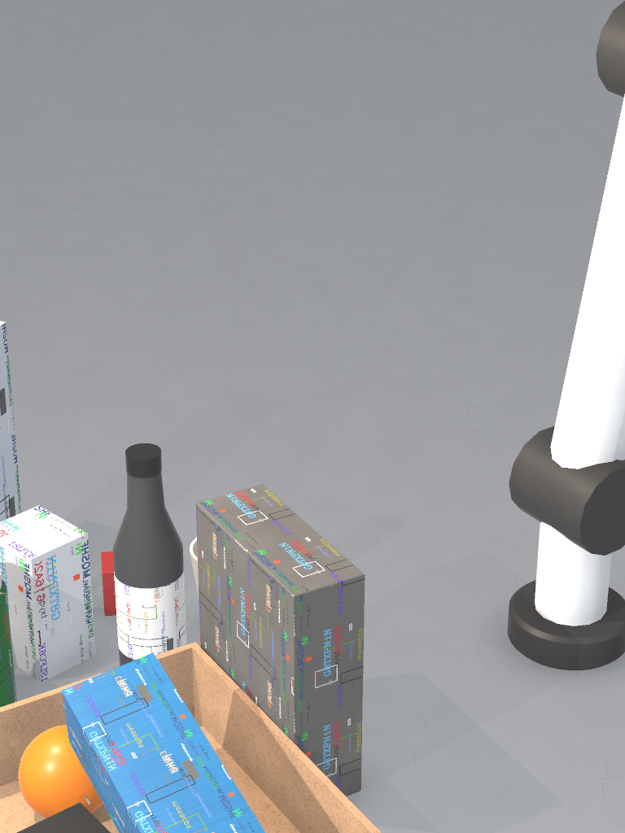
Query: Is the box at 286,624 nearer to the point the photo was taken from than the point at 462,691?
(A) No (B) Yes
Result: (B) Yes
Query: So how far away from us is the bottle at 147,564 in this picture?
(A) 2.67 metres (B) 1.48 metres (C) 0.82 metres (D) 4.80 metres
Result: (B) 1.48 metres
Query: Quick one: depth of the point at 10,802?
(A) 1.41 metres (B) 2.52 metres (C) 0.79 metres (D) 4.50 metres
Result: (A) 1.41 metres
